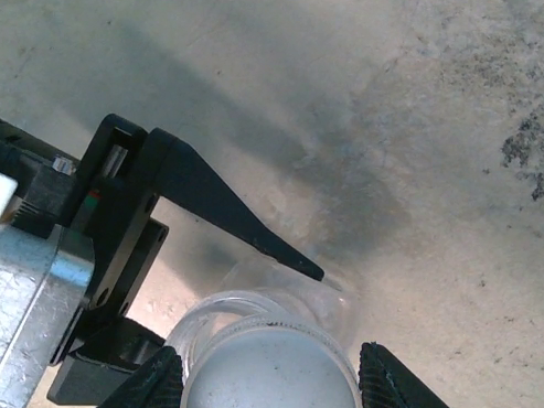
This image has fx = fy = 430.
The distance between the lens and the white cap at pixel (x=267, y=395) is 90 mm.
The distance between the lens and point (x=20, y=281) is 93 mm.
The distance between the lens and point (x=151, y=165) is 157 mm.
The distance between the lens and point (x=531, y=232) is 244 mm.
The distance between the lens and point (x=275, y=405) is 90 mm.
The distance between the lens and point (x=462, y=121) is 261 mm.
